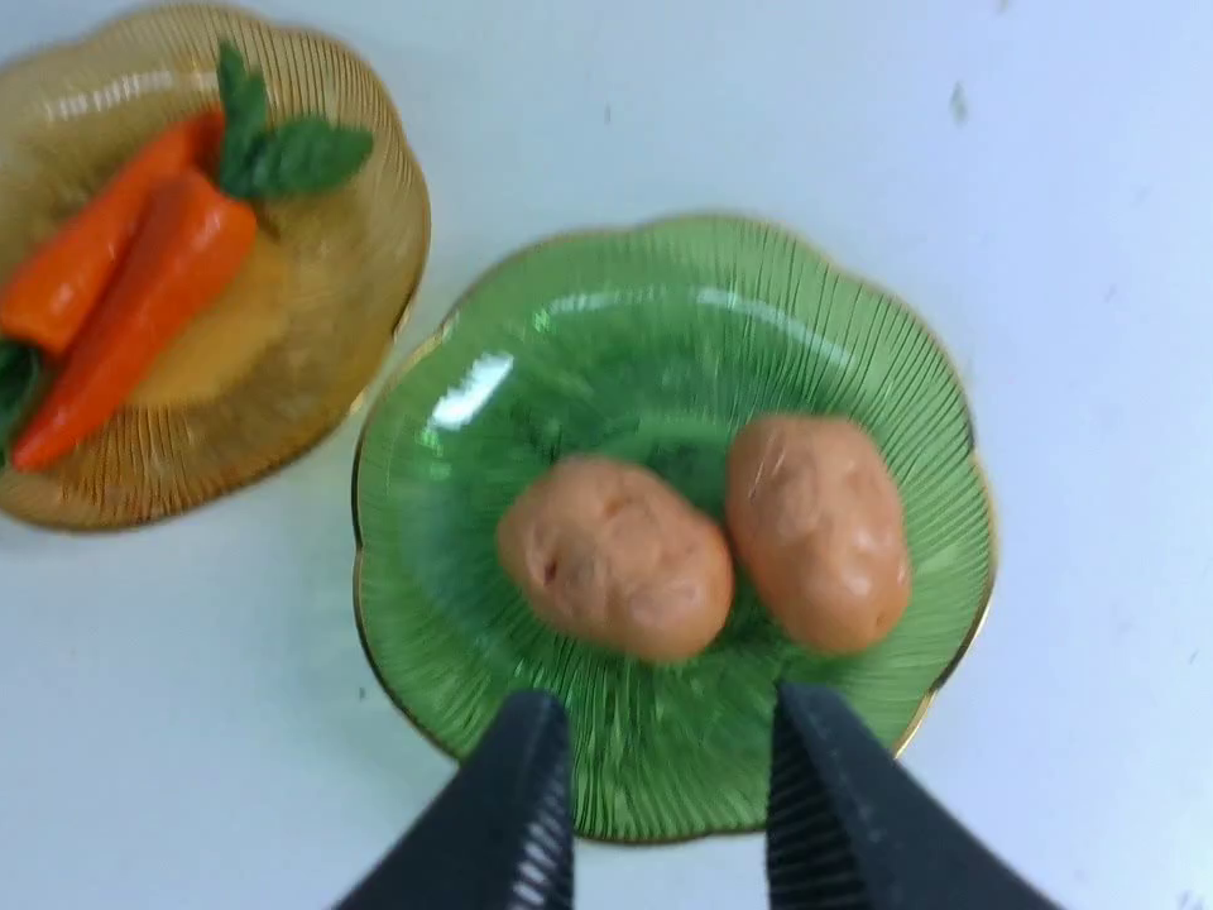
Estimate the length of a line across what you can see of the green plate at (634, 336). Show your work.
True size ≈ 22.9 cm
Edge pixels: (410, 362), (935, 689)
Size in the image = √((935 - 410)² + (689 - 362)²) = 619 px
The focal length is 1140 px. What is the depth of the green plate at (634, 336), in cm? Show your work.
Depth = focal length · true size / size in the image = 1140 · 22.9 / 619 = 42.2 cm
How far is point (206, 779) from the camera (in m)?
0.445
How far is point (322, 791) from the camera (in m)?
0.440
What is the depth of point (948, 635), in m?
0.405
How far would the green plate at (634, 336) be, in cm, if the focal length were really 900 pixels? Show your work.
Depth = focal length · true size / size in the image = 900 · 22.9 / 619 = 33.3 cm
